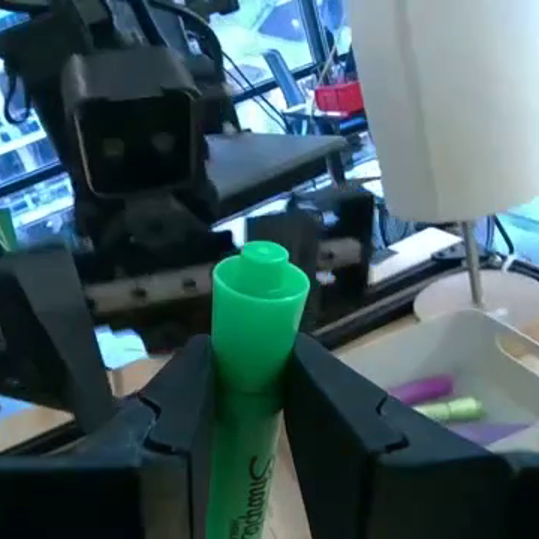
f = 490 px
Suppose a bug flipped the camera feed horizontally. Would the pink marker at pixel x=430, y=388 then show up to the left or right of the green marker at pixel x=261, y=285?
left

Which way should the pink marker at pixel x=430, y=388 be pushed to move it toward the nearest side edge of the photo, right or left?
right

